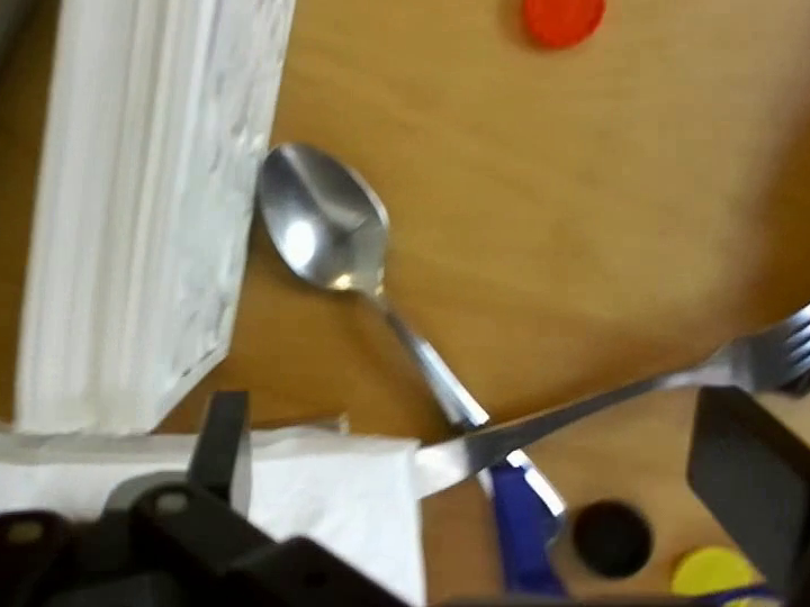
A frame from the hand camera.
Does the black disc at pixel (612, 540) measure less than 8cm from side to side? yes
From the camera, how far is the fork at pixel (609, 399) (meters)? roughly 0.336m
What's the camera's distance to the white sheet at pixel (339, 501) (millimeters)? roughly 260mm
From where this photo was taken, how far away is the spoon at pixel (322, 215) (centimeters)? roughly 32.2cm
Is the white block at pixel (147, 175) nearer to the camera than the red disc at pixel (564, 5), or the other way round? the white block
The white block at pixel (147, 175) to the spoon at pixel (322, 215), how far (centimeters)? roughly 15.7cm
